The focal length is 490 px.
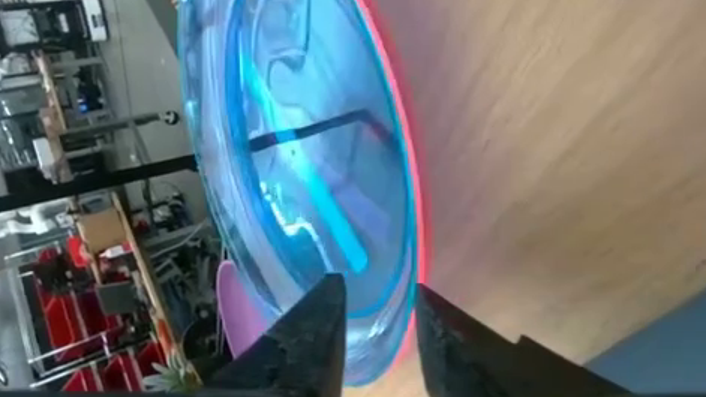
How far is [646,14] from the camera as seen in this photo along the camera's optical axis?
0.235 feet

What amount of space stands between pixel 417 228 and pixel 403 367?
0.063 m

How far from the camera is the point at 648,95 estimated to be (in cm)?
7.5

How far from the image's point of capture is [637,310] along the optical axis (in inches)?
3.45

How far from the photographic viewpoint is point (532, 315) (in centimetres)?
10.8

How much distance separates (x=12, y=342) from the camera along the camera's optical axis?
3982mm

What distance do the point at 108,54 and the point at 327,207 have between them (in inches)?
199.94

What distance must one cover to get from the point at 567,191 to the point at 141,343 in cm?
411.0

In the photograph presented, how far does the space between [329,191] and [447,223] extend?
0.049 m

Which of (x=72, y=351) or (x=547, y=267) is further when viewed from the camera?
(x=72, y=351)

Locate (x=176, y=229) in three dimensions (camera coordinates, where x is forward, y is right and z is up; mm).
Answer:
(3696, -1367, -243)

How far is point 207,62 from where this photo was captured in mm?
186

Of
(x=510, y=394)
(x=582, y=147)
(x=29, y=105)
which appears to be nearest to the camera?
(x=510, y=394)

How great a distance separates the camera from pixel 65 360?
3751 millimetres

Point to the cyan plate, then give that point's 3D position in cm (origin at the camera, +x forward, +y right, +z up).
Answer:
(293, 161), at (17.2, -2.1, 1.3)

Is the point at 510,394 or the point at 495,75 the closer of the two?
the point at 510,394

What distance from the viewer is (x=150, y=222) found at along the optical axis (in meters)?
3.781

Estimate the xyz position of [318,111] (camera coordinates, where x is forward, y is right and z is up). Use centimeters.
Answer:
(14.9, -1.1, 2.6)
